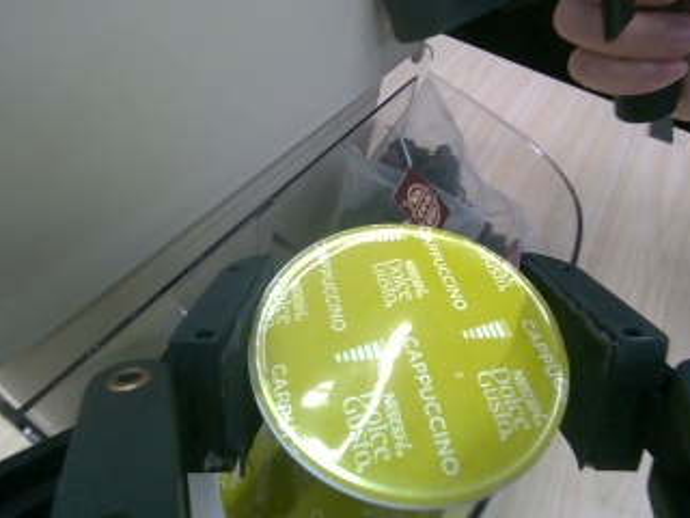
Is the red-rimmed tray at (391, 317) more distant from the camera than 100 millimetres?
I'd need a view that shows the red-rimmed tray, and this one doesn't.
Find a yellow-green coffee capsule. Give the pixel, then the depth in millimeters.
(410, 361), 74 millimetres
